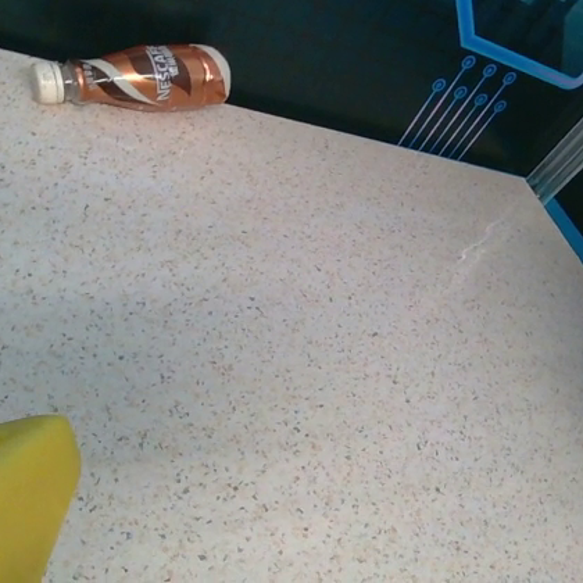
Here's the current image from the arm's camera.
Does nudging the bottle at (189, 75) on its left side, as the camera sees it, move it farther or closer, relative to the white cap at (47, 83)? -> farther
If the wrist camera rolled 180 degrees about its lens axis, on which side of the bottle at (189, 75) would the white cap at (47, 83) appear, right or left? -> right
